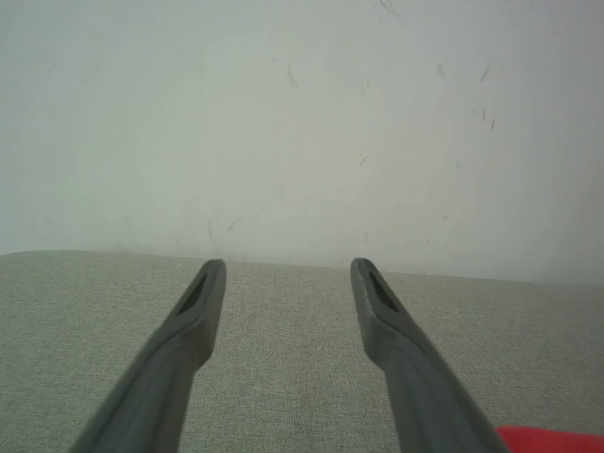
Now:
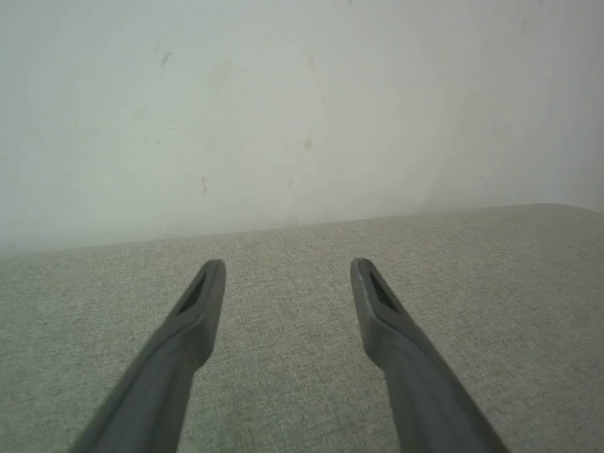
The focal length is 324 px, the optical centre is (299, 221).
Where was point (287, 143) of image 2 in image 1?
[441, 204]
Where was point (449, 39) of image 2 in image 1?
[588, 138]
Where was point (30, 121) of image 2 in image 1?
[291, 174]
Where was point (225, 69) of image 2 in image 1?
[409, 153]
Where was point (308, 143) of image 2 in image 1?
[456, 206]
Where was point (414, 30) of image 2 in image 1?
[557, 132]
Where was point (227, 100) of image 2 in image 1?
[405, 172]
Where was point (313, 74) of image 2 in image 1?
[469, 159]
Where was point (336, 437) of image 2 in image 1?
[478, 367]
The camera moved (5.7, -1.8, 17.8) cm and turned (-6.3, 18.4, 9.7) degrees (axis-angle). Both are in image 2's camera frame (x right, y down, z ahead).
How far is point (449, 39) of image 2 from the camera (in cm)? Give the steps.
Match in image 1: (588, 138)
Lens distortion: too large to triangulate
Depth ~ 39.0 cm
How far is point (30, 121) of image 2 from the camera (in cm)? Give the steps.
Match in image 1: (291, 174)
Lens distortion: too large to triangulate
Depth ~ 28.2 cm
